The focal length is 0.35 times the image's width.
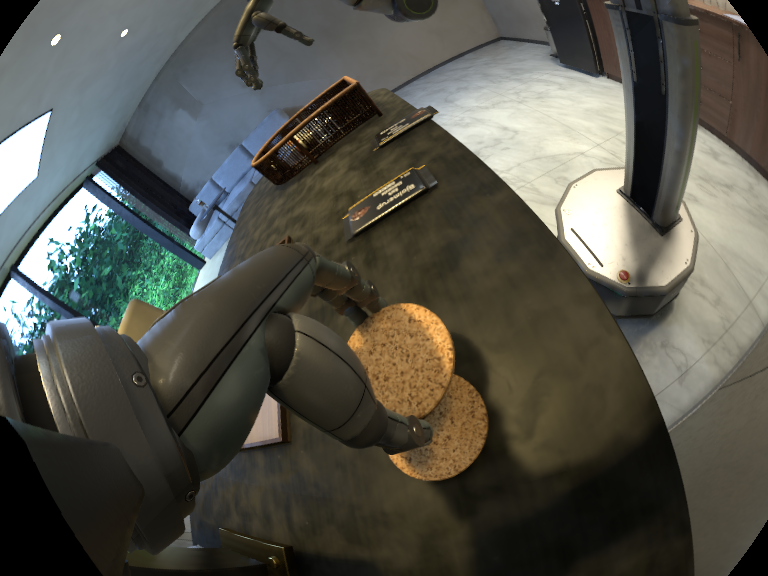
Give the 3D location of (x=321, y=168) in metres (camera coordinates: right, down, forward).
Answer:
(-0.169, -0.323, 0.668)

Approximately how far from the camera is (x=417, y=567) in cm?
14.3

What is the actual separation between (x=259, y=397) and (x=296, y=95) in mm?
4257

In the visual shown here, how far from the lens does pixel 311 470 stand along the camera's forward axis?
252mm

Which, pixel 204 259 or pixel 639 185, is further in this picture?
pixel 204 259

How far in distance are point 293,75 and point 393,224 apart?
396.8 cm

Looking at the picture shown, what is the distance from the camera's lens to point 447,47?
2.767 metres

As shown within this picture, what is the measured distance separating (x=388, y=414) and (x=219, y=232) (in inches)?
161.82

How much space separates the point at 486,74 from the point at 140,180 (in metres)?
5.157

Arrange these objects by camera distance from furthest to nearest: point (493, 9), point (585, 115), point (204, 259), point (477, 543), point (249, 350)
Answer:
point (204, 259) → point (493, 9) → point (585, 115) → point (477, 543) → point (249, 350)

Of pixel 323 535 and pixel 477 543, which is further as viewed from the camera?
pixel 323 535

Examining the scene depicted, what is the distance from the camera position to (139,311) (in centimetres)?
110.9

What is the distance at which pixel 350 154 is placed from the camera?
606 mm

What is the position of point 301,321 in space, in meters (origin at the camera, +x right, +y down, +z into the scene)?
(-0.029, 0.012, 0.090)

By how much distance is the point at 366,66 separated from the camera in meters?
2.905

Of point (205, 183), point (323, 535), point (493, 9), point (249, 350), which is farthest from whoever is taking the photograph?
point (205, 183)

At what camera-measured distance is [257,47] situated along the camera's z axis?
2.331 meters

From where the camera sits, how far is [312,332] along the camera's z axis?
0.292 ft

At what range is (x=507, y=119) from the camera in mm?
1617

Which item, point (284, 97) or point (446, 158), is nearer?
point (446, 158)

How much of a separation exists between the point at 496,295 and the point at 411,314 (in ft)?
0.304

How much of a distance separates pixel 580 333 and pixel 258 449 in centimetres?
41.4

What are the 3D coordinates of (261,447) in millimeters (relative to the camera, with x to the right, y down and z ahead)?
(-171, 222, 304)
